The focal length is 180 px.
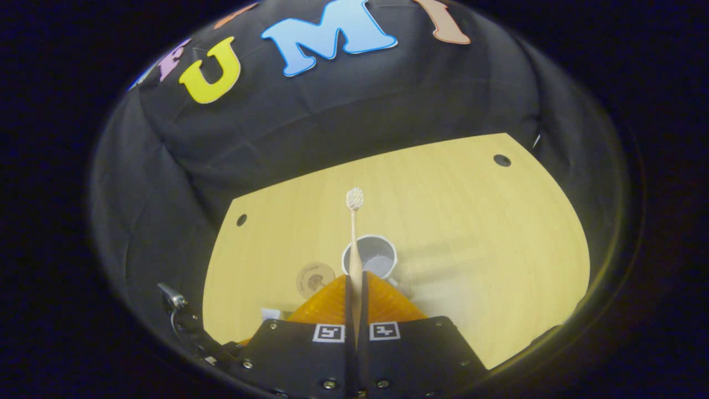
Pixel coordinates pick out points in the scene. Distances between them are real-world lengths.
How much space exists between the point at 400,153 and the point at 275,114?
44.7cm

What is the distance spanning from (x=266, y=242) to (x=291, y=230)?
0.093m

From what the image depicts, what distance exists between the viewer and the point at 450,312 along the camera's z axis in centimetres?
22.1

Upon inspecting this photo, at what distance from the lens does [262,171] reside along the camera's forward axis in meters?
0.673

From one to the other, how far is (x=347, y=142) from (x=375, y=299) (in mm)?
583

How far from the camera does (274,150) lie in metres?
0.597

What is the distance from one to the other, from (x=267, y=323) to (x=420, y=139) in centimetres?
67.9

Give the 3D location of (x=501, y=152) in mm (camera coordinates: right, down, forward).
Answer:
(471, -188, 407)

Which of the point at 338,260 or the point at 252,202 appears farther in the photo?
the point at 252,202

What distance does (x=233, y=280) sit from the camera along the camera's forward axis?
0.392 metres

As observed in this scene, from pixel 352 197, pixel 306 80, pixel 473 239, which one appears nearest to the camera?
pixel 352 197

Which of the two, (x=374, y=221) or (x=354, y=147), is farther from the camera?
(x=354, y=147)

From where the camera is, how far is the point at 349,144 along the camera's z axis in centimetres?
59.9

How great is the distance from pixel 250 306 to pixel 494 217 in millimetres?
637

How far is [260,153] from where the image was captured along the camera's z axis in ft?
1.973

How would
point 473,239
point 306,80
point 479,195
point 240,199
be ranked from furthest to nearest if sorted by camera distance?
point 240,199, point 306,80, point 479,195, point 473,239

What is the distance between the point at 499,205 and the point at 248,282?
677mm

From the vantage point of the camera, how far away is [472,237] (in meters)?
0.299

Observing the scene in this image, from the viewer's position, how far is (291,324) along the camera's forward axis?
0.219ft

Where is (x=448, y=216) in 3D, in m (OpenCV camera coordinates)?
(0.204, 0.031, 0.351)

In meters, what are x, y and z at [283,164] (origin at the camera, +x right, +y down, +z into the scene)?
(-0.289, -0.178, 0.654)

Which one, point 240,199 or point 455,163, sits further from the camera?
point 240,199

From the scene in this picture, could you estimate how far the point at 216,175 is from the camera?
2.160 feet
